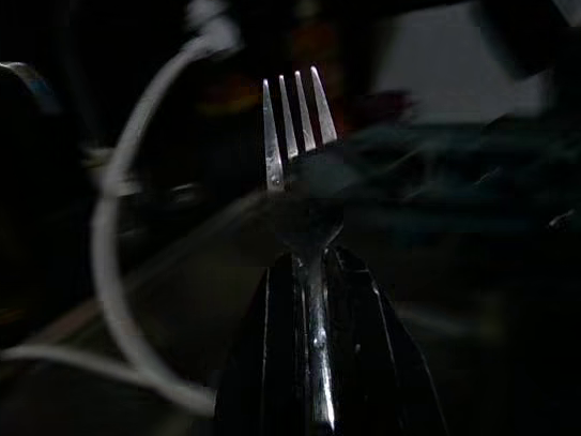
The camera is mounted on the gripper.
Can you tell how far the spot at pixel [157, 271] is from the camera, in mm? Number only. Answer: 510
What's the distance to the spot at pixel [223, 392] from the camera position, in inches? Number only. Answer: 2.7
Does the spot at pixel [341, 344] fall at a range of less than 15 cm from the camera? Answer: yes
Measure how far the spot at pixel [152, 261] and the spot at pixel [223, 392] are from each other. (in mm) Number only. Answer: 469
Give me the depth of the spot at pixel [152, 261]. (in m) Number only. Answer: 0.512
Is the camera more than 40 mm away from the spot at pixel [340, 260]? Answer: yes
